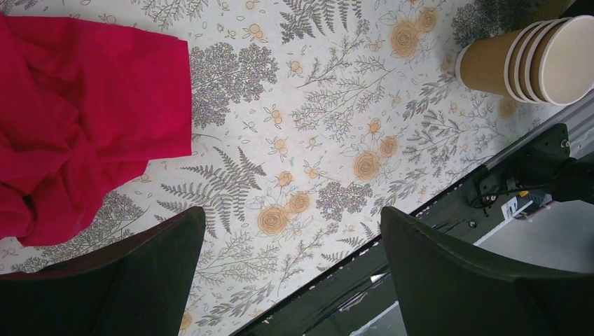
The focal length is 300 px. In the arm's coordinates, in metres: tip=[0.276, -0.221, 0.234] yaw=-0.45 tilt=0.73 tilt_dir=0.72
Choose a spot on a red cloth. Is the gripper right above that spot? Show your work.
Red cloth: pixel (95, 87)
Going straight down, the gripper lands at: (234, 148)
Offset right in the picture: about -0.129 m
Offset up in the picture: about 0.068 m
Picture right, in the arm's axes = (cos(yaw), sin(yaw)) = (cos(-0.45), sin(-0.45)) = (0.900, -0.435)
Picture up, in the arm's axes = (-sin(yaw), cos(yaw)) = (0.435, 0.900)
Move = offset right * picture right + offset up * picture up = -0.129 * (0.900, -0.435) + 0.068 * (0.435, 0.900) = (-0.087, 0.117) m
Goal = tip + move = (0.276, -0.221) + (-0.087, 0.117) = (0.189, -0.104) m
Length of the move = sqrt((-0.087)^2 + 0.117^2) = 0.146 m
Lined up (within 0.02 m)? 0.146 >= 0.02, so no
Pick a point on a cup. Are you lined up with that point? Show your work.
Cup: pixel (562, 68)
Going straight down, the gripper lands at: (234, 148)
Offset right in the picture: about 0.324 m
Offset up in the picture: about 0.089 m
Picture right, in the arm's axes = (cos(yaw), sin(yaw)) = (cos(-0.45), sin(-0.45)) = (0.900, -0.435)
Picture up, in the arm's axes = (-sin(yaw), cos(yaw)) = (0.435, 0.900)
Move = offset right * picture right + offset up * picture up = 0.324 * (0.900, -0.435) + 0.089 * (0.435, 0.900) = (0.330, -0.061) m
Goal = tip + move = (0.276, -0.221) + (0.330, -0.061) = (0.606, -0.282) m
Length of the move = sqrt(0.330^2 + (-0.061)^2) = 0.336 m
Lined up (within 0.02 m)? 0.336 >= 0.02, so no
